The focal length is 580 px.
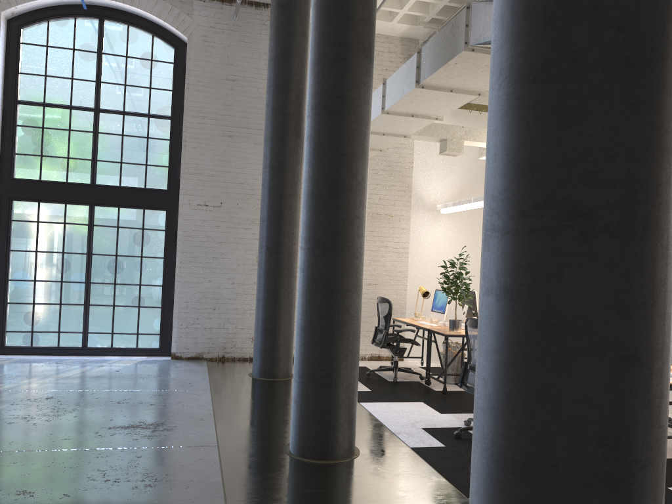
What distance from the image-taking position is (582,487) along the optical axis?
57.8 inches

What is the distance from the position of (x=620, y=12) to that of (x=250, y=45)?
8.02m

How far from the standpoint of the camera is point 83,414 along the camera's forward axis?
5418mm

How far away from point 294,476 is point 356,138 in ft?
8.34

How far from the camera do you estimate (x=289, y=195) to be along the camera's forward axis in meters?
7.51

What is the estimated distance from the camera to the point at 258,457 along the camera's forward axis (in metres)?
4.48

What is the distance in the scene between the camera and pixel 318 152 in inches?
178

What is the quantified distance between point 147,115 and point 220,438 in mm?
5613

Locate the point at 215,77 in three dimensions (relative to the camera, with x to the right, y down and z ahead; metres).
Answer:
(-1.79, -2.73, 8.66)

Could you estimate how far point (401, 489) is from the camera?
3962 millimetres

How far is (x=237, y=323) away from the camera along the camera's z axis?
876 centimetres

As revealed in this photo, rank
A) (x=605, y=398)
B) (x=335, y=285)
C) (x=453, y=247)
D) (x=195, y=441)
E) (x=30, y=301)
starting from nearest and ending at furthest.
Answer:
(x=605, y=398) < (x=335, y=285) < (x=195, y=441) < (x=30, y=301) < (x=453, y=247)

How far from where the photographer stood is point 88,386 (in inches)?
257

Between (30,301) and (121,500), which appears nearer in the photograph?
(121,500)

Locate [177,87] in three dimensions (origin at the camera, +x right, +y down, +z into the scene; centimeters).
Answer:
(-239, -262, 878)

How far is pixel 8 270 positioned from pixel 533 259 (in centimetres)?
849

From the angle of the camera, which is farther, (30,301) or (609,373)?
(30,301)

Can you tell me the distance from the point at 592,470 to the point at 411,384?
6162mm

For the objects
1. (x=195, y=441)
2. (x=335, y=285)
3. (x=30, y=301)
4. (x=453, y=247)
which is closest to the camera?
(x=335, y=285)

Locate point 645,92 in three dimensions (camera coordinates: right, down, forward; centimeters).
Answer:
(78, -43, 147)

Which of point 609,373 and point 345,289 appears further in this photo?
point 345,289

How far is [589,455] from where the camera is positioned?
146cm

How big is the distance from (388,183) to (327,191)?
498 centimetres
